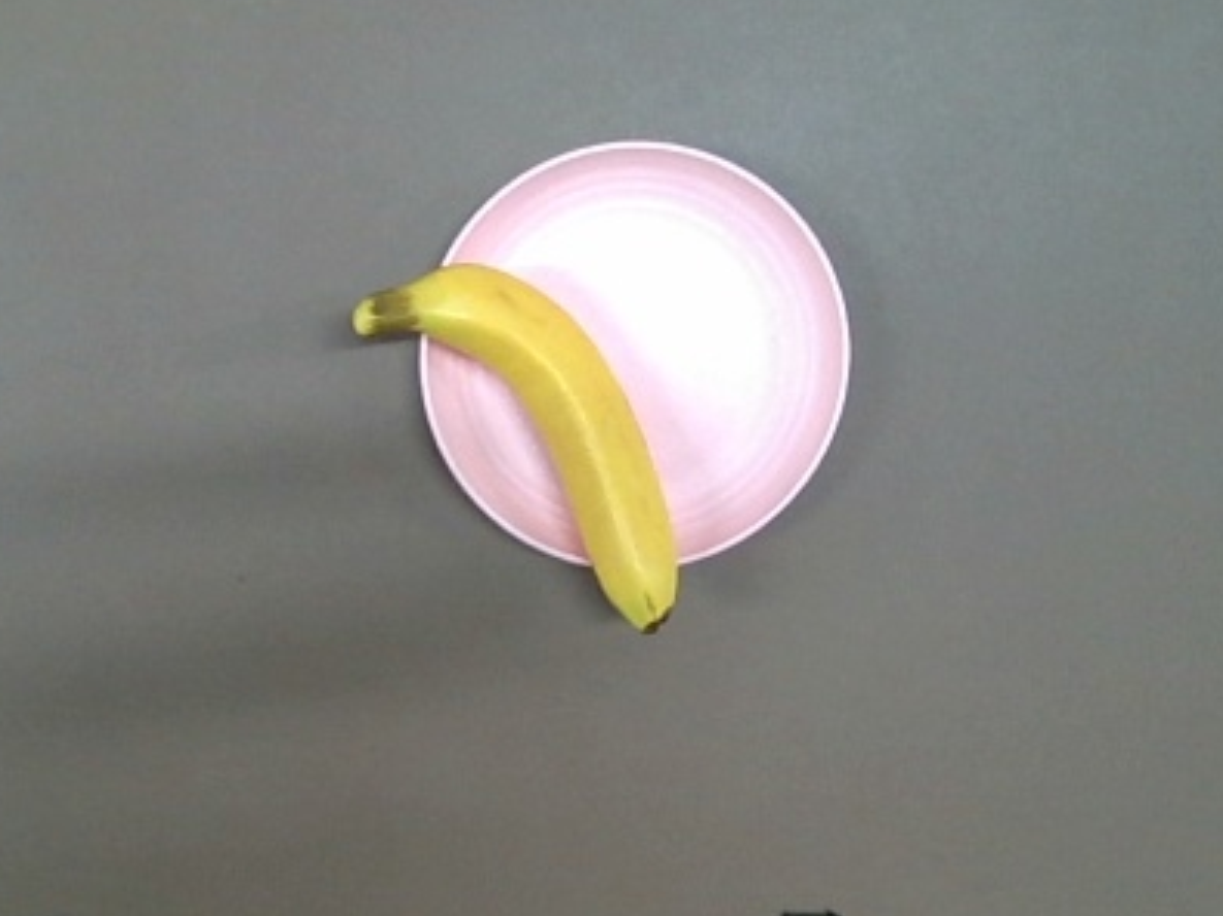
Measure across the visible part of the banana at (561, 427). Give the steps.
Actual size: about 16.6 cm
Edges: (422, 280), (677, 550)
Apparent size = sqrt((677 - 422)^2 + (550 - 280)^2) = 371 px
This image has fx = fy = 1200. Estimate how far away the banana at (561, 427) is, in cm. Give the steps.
Depth = focal length * actual size / apparent size = 1200 * 16.6 / 371 = 53.7 cm
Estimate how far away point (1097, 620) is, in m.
0.584
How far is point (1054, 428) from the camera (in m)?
0.568
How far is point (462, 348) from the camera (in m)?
0.540
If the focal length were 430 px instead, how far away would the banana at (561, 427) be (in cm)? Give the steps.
Depth = focal length * actual size / apparent size = 430 * 16.6 / 371 = 19.2 cm
